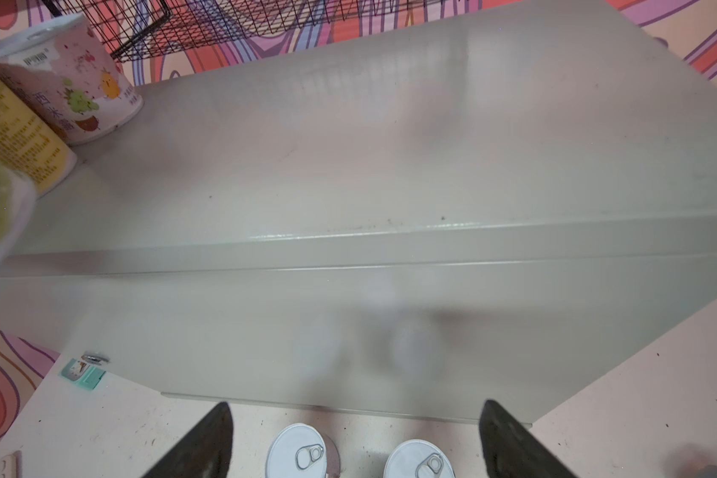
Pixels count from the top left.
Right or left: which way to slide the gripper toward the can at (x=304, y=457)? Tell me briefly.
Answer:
With the gripper as reference, the can at (x=304, y=457) sits to the left.
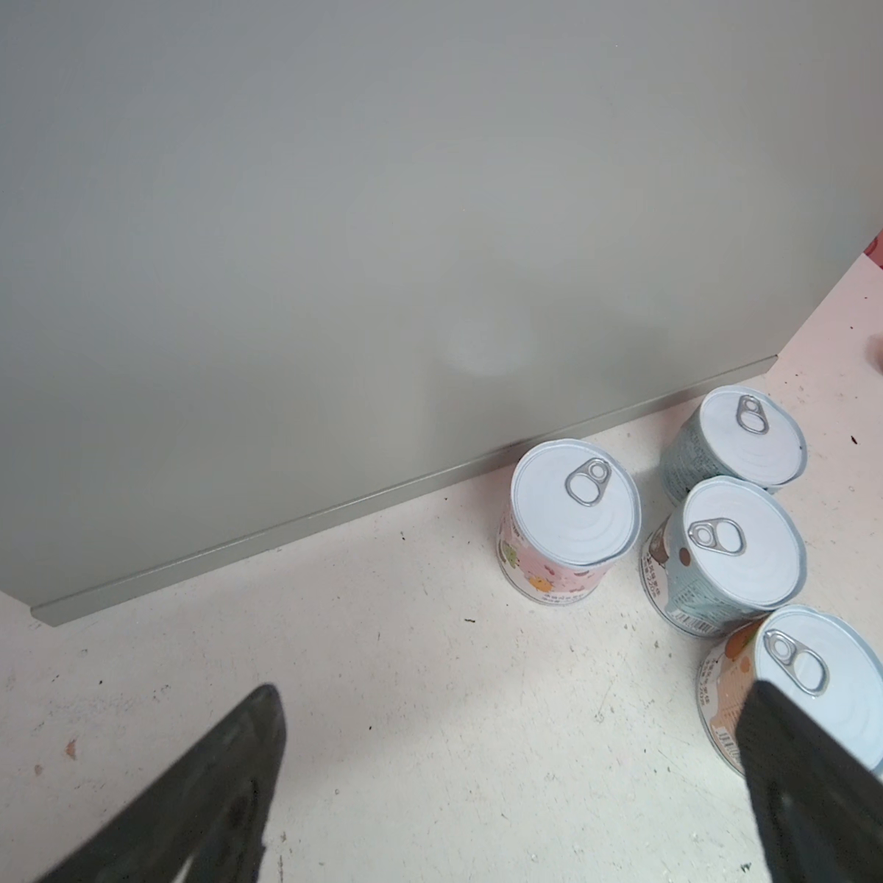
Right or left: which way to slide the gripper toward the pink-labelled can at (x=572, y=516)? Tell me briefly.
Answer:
With the gripper as reference, the pink-labelled can at (x=572, y=516) sits to the right.
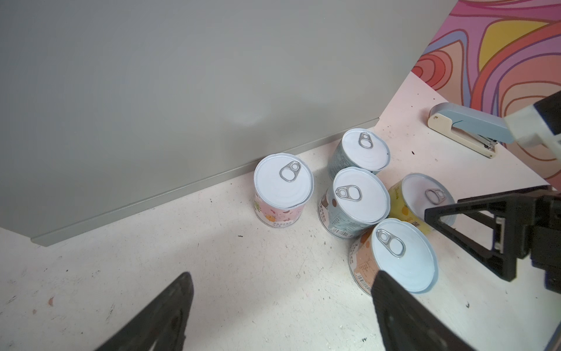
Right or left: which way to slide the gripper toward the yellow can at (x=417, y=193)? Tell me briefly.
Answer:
With the gripper as reference, the yellow can at (x=417, y=193) sits to the right.
